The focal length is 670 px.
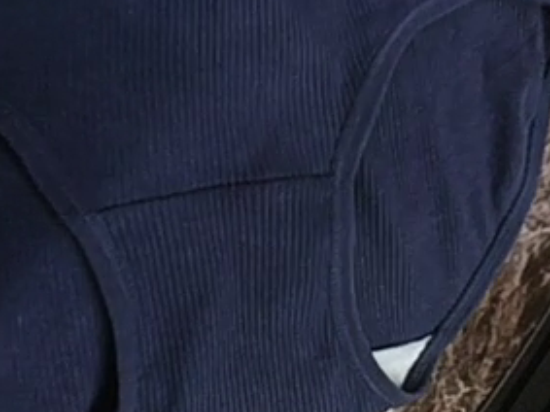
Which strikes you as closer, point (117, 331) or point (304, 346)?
point (117, 331)

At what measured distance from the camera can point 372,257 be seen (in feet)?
0.66

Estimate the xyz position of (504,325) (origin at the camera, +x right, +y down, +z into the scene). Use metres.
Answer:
(0.088, 0.047, 0.246)

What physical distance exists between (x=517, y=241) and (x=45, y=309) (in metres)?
0.17

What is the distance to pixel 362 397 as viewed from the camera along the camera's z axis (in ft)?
0.70

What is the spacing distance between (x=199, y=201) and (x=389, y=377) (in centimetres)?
9.4

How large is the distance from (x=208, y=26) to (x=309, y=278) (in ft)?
0.25

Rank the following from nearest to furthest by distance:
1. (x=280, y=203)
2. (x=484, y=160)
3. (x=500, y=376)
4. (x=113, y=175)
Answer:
(x=113, y=175) < (x=280, y=203) < (x=484, y=160) < (x=500, y=376)

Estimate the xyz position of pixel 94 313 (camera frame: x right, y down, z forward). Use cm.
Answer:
(-4.5, 2.8, 16.3)

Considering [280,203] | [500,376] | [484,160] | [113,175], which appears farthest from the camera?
[500,376]

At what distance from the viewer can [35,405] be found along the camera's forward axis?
0.16 m

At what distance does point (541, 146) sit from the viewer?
0.23 metres

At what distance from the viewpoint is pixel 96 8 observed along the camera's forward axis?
147 mm

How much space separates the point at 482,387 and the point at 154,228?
0.15m

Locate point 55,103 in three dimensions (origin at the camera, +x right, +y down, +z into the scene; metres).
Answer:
(-0.051, -0.023, 0.148)

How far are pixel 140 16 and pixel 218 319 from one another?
8.2 centimetres

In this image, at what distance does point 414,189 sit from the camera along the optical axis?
0.671ft

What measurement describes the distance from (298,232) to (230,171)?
28mm

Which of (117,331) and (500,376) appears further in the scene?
(500,376)

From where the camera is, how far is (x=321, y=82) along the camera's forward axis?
0.594ft

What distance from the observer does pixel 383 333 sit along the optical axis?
0.21 m

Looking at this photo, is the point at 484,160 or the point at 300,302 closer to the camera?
the point at 300,302

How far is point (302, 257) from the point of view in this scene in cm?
18.9
